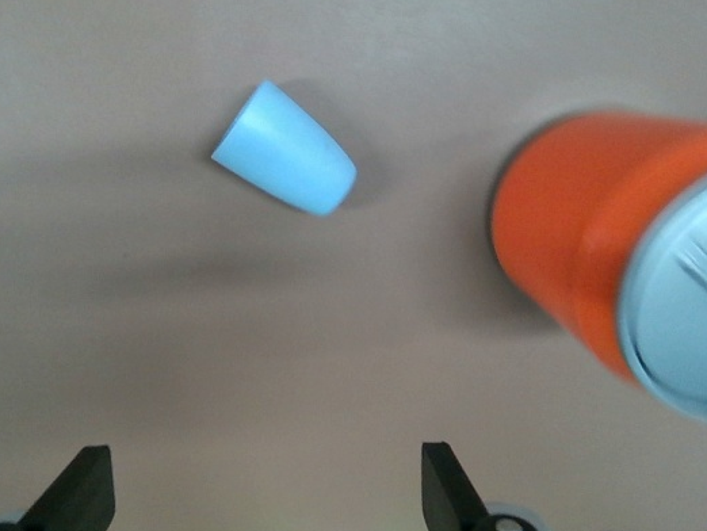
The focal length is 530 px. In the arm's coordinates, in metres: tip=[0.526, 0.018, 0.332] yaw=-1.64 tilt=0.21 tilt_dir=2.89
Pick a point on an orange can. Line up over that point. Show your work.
Orange can: pixel (611, 221)
Spot straight below the gripper: (301, 209)
Offset right in the picture ~ 0.190 m
Offset up in the picture ~ 0.031 m (measured parallel to the ground, though from here the point appears below the landing spot)
Picture right, in the arm's axes = (cos(yaw), sin(yaw)) = (cos(-1.64), sin(-1.64)) = (-0.069, -0.998)
Picture up, in the arm's axes = (-sin(yaw), cos(yaw)) = (0.998, -0.069)
Move = offset right * picture right + offset up * picture up = 0.190 * (-0.069, -0.998) + 0.031 * (0.998, -0.069) = (0.018, -0.192) m
Goal = tip + move = (0.526, 0.018) + (0.018, -0.192) = (0.544, -0.174) m
Length of the move = sqrt(0.018**2 + (-0.192)**2) = 0.193 m
Lined up already (within 0.02 m)? 0.193 >= 0.02, so no
